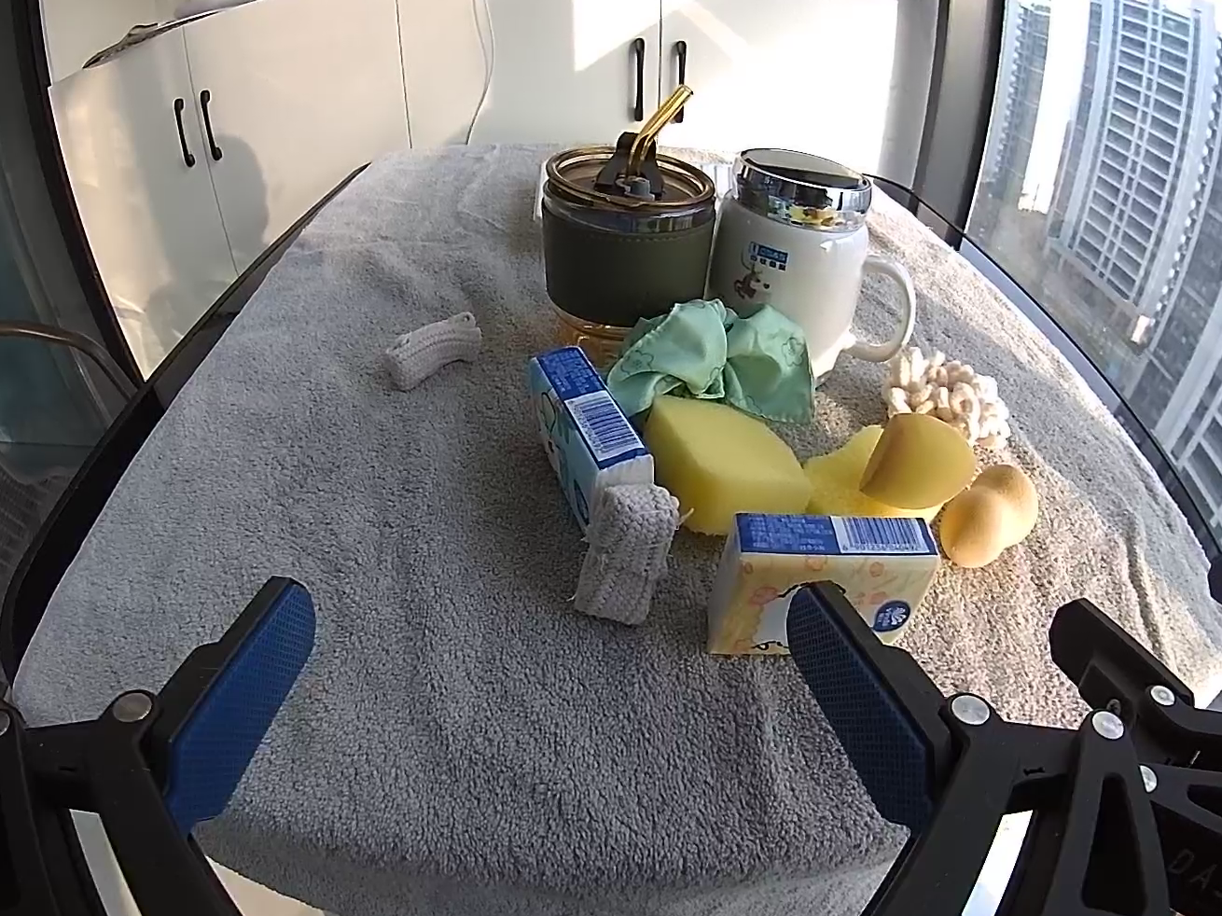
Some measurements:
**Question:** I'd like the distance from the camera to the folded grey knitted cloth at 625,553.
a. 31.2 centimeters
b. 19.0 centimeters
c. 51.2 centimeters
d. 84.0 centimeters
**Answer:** b.

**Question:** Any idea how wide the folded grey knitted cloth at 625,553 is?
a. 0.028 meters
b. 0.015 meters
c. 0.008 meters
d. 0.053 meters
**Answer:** a.

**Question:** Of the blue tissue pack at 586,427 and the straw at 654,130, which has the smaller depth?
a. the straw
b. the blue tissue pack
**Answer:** b.

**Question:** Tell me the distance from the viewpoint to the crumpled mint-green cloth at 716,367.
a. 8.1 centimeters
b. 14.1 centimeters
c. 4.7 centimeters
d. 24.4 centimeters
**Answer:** d.

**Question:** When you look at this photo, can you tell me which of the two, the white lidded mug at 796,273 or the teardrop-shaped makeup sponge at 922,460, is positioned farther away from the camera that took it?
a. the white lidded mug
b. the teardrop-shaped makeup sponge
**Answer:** a.

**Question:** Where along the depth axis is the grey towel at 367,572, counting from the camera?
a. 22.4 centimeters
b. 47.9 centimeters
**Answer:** a.

